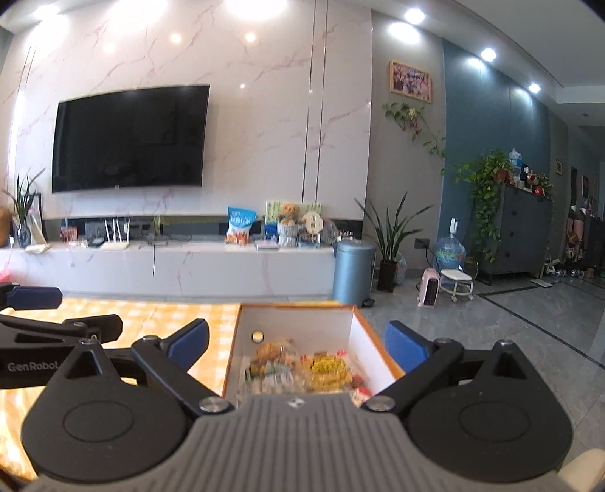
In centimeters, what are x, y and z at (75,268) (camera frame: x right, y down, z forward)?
(-151.6, 9.5, 149.4)

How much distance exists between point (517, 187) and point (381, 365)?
276.5cm

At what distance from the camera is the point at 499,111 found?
7.191ft

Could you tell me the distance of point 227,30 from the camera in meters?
1.553

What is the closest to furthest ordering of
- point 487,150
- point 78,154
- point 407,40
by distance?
point 78,154 → point 407,40 → point 487,150

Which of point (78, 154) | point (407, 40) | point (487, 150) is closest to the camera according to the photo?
point (78, 154)

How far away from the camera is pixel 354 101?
74.99 inches

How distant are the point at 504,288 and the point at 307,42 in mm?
2713

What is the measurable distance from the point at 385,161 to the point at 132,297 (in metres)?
2.094

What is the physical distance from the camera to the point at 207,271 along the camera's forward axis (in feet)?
5.647

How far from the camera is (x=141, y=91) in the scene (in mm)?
1463

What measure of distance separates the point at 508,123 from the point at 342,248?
8.350 feet

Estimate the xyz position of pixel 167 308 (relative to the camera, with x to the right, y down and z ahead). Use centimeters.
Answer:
(-34.6, 14.1, 69.0)

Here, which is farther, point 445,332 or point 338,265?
point 338,265

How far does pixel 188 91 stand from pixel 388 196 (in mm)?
1678

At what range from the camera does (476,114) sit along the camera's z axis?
2143 mm

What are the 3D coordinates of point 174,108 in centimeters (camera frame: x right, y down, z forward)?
(-80.7, -95.9, 155.8)

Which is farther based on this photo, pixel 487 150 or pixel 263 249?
pixel 487 150

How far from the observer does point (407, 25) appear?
1806mm

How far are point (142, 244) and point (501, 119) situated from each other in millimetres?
3563

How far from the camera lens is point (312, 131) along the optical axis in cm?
190.3

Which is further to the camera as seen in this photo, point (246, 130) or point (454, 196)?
point (454, 196)

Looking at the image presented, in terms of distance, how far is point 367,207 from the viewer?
6.989 ft
